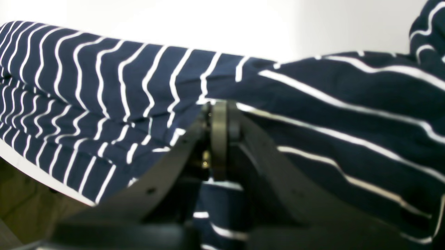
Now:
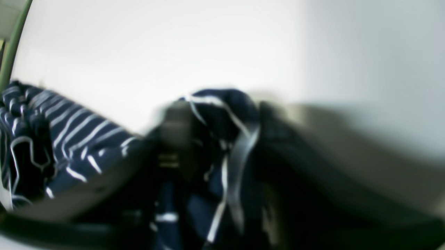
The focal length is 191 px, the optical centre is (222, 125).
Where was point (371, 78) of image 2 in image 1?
out of view
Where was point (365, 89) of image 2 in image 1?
out of view
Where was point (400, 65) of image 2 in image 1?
out of view
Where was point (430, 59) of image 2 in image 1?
out of view
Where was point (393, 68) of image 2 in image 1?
out of view
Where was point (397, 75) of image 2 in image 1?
out of view
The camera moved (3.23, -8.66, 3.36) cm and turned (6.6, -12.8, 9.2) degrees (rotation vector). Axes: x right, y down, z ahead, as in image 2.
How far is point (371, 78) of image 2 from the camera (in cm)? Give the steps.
In image 1: out of view, so can't triangulate
Depth by eye ≈ 9.9 cm
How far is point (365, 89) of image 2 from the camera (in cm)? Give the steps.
In image 1: out of view, so can't triangulate
Depth by eye ≈ 10.0 cm
